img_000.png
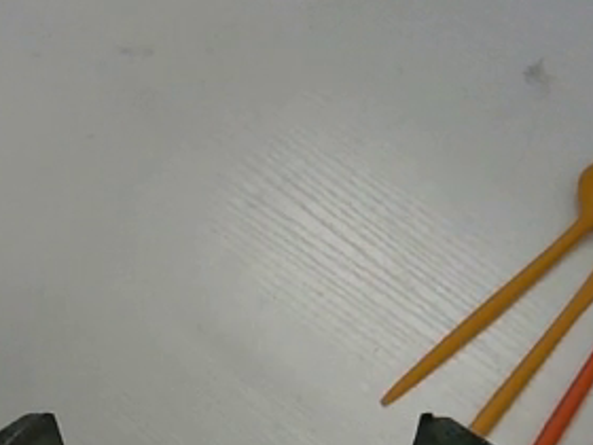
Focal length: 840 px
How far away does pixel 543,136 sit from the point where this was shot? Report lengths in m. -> 0.444
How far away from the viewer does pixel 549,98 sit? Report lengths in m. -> 0.453
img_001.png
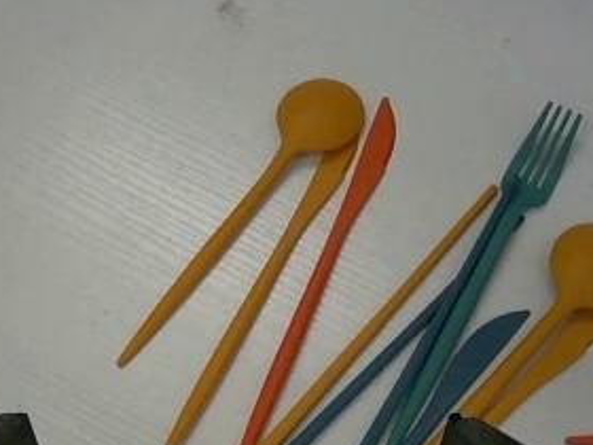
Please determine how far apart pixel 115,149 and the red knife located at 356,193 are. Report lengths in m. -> 0.124
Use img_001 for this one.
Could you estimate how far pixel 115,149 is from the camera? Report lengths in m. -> 0.423
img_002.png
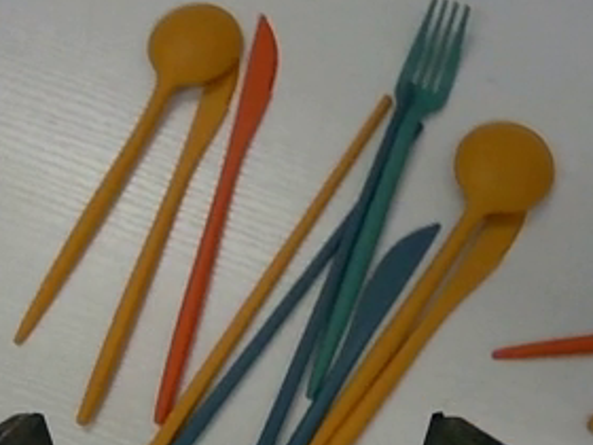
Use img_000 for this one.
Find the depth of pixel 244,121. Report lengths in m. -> 0.477
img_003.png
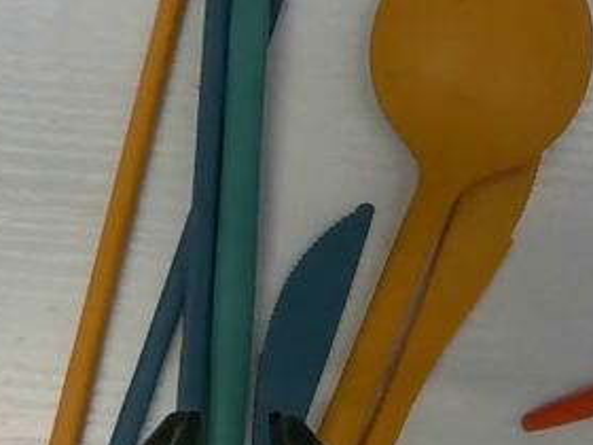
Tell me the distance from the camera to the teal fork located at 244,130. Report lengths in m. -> 0.161
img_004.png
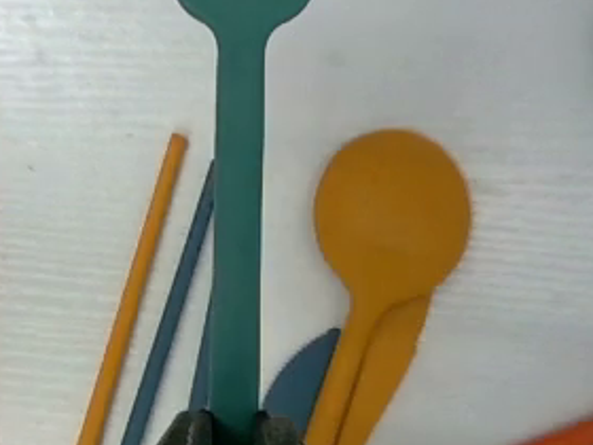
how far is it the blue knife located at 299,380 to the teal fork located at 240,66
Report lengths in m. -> 0.114
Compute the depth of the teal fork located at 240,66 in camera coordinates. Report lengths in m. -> 0.131
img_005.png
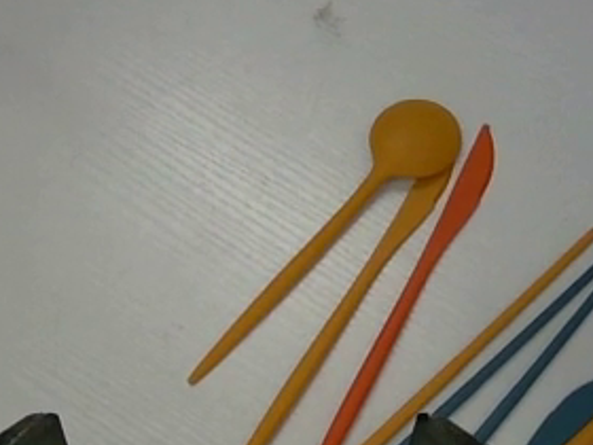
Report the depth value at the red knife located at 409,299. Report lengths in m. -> 0.379
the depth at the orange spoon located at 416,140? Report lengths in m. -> 0.400
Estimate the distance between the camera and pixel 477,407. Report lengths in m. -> 0.363
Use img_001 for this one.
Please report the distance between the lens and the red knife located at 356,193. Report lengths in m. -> 0.403
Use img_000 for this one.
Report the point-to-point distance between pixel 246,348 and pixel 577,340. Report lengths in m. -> 0.158
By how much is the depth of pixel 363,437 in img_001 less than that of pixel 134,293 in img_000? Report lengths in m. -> 0.078
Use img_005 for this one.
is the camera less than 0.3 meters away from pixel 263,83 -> No
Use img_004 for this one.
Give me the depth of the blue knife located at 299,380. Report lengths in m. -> 0.223
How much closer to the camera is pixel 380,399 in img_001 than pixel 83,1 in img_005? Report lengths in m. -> 0.082
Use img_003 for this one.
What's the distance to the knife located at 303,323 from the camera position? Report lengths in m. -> 0.173
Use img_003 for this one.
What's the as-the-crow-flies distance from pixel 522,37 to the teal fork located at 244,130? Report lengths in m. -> 0.053
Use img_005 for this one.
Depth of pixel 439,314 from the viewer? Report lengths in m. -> 0.378
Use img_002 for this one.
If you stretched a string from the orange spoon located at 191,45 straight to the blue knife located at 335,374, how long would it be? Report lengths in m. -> 0.160
